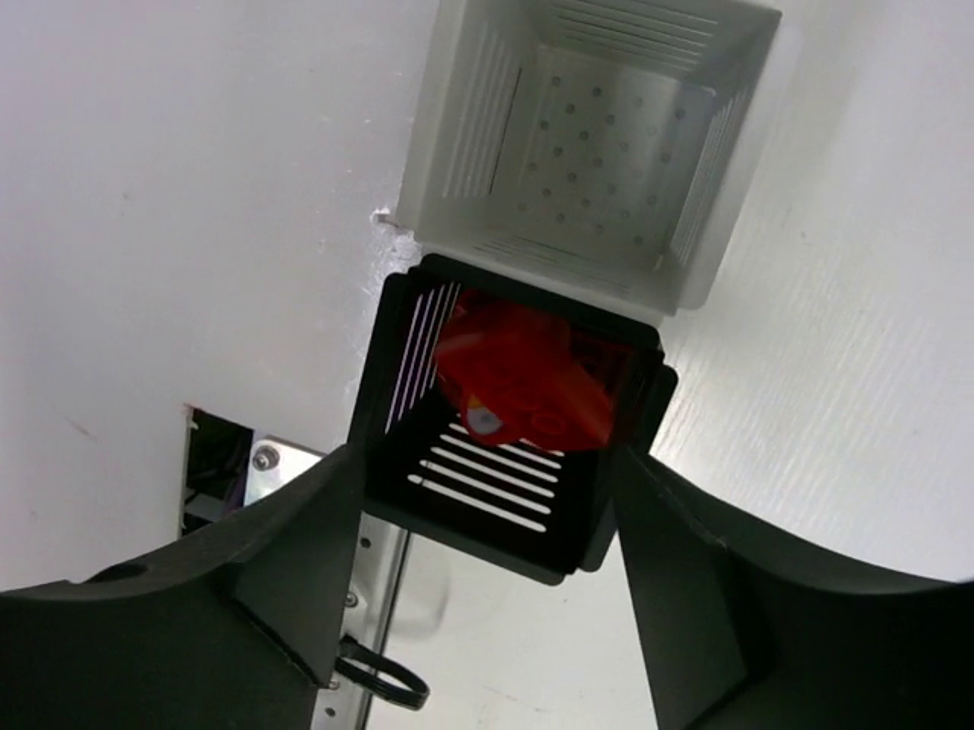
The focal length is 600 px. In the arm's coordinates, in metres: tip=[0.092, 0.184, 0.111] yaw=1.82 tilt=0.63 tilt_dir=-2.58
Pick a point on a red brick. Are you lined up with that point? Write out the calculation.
Red brick: at (525, 373)
Where the gripper would land if lowered straight down: (524, 394)
Gap right in the picture ≈ 0.000 m
Gap up in the picture ≈ 0.008 m
Picture right, in the arm's axes = (cos(yaw), sin(yaw)) = (cos(1.82), sin(1.82)) = (-0.247, 0.969)
Picture up, in the arm's axes = (-sin(yaw), cos(yaw)) = (-0.969, -0.247)
Move = gap right × picture right + gap up × picture up = 0.000 × (-0.247, 0.969) + 0.008 × (-0.969, -0.247) = (-0.008, -0.002) m
Target = tip + move = (0.092, 0.184) + (-0.008, -0.002) = (0.084, 0.182) m
Length of the move = √((-0.008)² + (-0.002)²) = 0.008 m
Lined up (within 0.02 m)? 0.008 < 0.02, so yes
